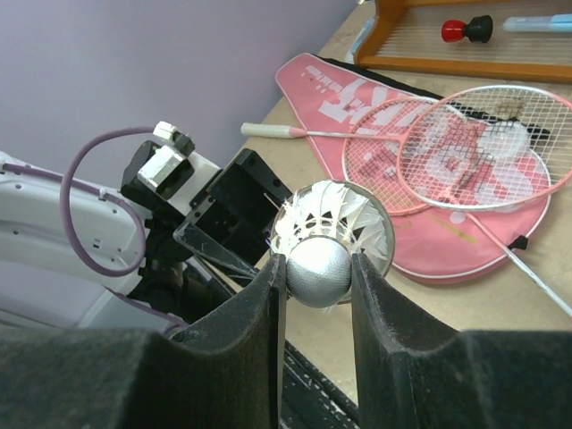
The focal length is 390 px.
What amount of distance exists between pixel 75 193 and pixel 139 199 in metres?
0.068

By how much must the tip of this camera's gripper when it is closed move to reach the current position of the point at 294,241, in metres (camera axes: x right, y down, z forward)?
(-0.009, -0.005, 0.025)

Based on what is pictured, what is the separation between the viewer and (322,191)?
19.4cm

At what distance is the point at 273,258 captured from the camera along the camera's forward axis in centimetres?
13.5

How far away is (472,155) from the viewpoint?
0.497 metres

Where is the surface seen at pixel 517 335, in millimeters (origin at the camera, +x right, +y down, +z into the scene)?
(20, 11, 32)

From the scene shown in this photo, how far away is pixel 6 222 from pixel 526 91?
2.208 ft

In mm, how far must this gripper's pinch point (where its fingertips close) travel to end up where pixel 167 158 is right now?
247

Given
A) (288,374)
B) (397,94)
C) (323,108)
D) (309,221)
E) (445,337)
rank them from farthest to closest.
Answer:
(323,108)
(397,94)
(288,374)
(309,221)
(445,337)

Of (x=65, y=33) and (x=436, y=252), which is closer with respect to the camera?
(x=436, y=252)

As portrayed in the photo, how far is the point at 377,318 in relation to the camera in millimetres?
82

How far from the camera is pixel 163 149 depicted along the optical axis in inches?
14.08

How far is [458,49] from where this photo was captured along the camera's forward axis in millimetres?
645

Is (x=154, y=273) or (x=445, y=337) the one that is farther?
(x=154, y=273)

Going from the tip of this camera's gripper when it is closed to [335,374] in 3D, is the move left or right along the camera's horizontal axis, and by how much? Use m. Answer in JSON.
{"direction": "right", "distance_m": 0.049}

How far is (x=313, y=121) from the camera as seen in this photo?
2.495 feet

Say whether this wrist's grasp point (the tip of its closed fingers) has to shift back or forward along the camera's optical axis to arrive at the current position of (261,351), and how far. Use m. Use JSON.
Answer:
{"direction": "back", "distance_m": 0.073}

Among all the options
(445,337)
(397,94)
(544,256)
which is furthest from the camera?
(397,94)

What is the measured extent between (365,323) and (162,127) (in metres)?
0.331

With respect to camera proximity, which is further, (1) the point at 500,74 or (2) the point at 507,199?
(1) the point at 500,74

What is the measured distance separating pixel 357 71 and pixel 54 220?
590 mm

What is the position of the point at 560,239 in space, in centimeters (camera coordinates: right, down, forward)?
(30.6, 2.7, 40.2)

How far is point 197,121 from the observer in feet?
2.808

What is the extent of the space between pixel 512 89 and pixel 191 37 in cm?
59.8

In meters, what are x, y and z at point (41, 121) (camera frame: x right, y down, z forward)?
(-0.414, -0.159, 0.702)

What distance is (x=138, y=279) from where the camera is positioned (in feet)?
1.770

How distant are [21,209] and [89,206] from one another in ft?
0.204
